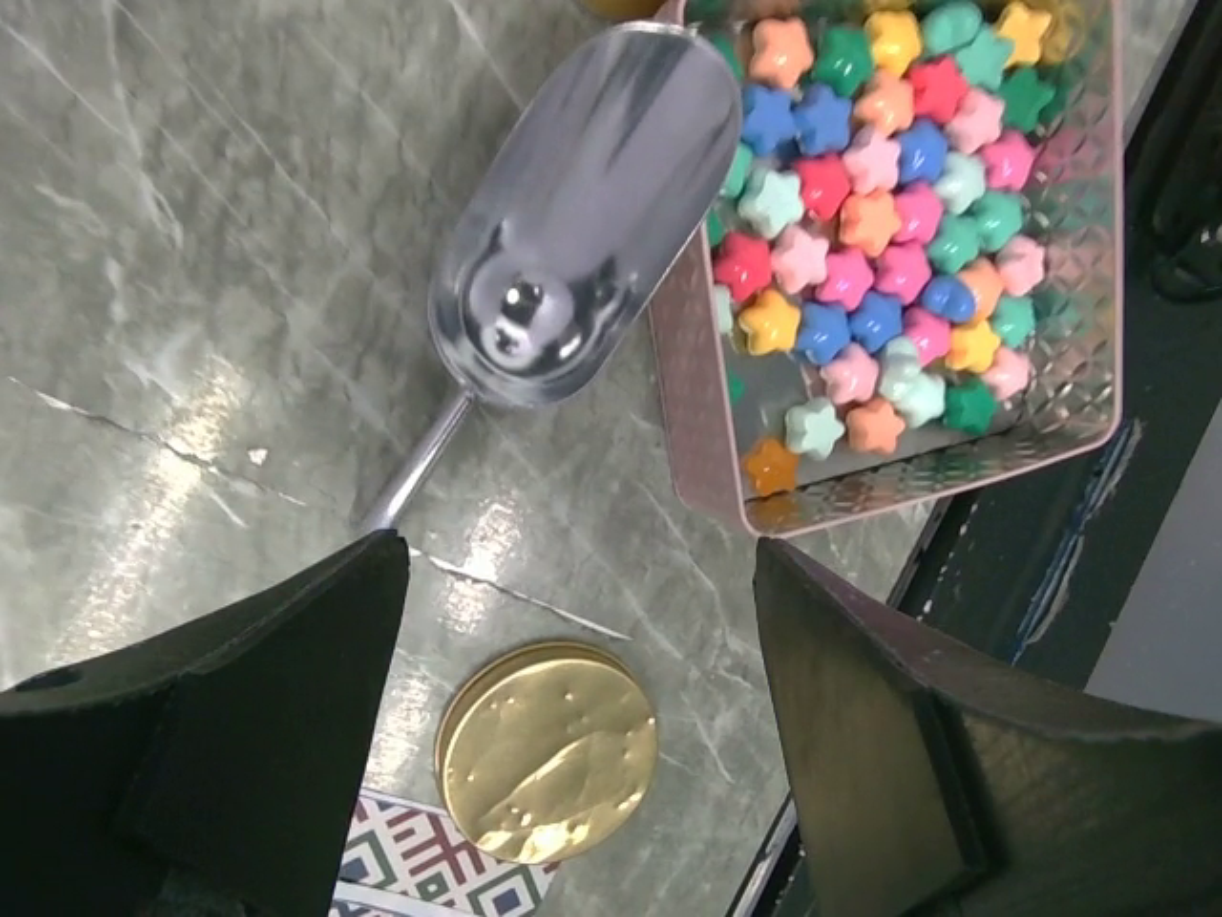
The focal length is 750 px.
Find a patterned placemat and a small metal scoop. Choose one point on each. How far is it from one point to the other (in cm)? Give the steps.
Patterned placemat: pixel (409, 864), depth: about 27.4 cm
Small metal scoop: pixel (600, 186), depth: about 20.4 cm
Offset across the image: about 23.5 cm
Depth offset = 27.4 - 20.4 = 7.0 cm
Total distance = sqrt(offset across the image^2 + depth offset^2) = sqrt(23.5^2 + 7.0^2) = 24.5 cm
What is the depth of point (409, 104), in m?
0.233
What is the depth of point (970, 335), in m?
0.297
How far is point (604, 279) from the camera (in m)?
0.212
